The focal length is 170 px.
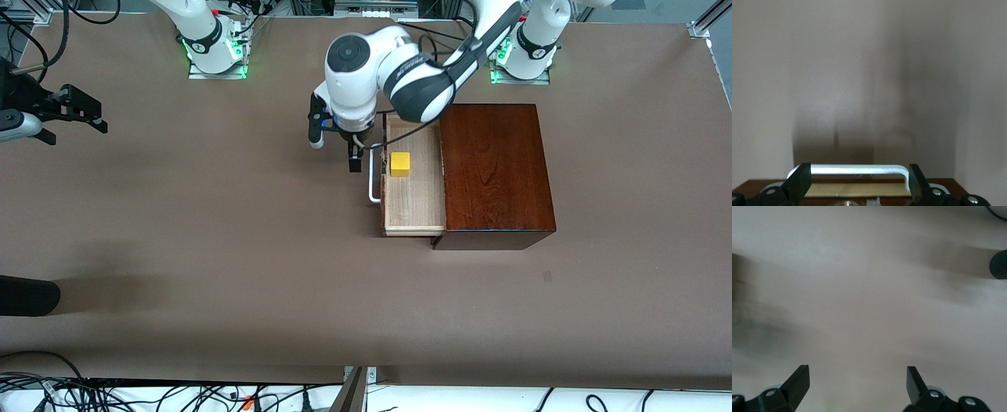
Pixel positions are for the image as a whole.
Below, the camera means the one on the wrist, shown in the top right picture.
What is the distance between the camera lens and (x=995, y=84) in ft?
1.169

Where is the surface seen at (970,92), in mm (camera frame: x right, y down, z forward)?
(215, -28, 357)

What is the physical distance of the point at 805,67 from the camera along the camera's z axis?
1.144 feet

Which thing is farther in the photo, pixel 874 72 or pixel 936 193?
pixel 874 72

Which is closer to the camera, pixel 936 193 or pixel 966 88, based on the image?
pixel 936 193

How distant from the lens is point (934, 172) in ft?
1.226

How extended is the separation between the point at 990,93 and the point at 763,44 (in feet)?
1.622

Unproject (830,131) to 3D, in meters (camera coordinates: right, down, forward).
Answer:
(-0.089, 0.058, 0.363)

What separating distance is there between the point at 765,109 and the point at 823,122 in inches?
5.04

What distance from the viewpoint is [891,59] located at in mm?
349

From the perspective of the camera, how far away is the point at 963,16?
34.2cm

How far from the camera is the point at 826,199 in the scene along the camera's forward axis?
20.8cm

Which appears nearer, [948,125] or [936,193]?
[936,193]

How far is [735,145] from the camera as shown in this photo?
362 mm

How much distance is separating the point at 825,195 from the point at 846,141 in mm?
157

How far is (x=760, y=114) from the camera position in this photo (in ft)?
1.172

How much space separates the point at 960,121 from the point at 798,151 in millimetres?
363

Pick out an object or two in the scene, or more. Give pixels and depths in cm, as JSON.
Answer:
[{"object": "white bar handle", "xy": [856, 169], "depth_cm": 22.6}]
